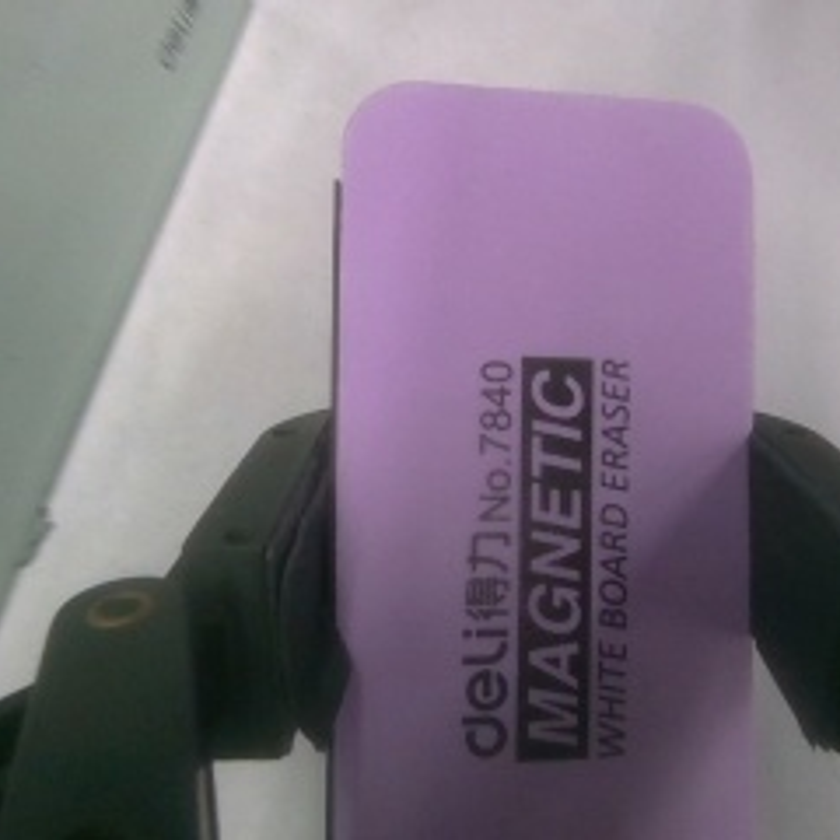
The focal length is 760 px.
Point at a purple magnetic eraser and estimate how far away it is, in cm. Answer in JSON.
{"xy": [544, 369], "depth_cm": 8.1}
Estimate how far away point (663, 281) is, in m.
0.084
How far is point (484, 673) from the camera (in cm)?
7.7
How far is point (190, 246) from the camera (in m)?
0.155
